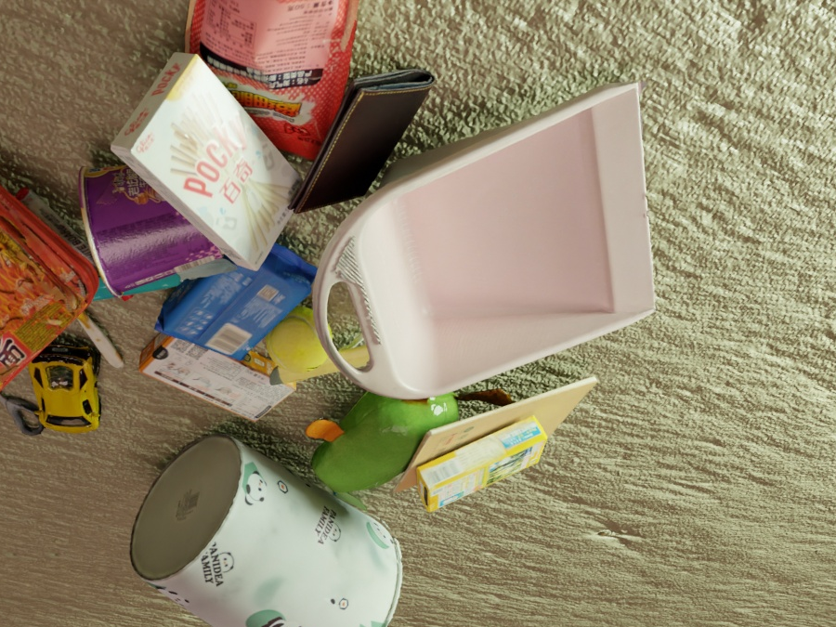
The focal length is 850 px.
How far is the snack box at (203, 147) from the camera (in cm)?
63.3
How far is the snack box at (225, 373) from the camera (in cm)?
89.8
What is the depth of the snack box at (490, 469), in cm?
92.4
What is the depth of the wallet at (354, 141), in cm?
66.4
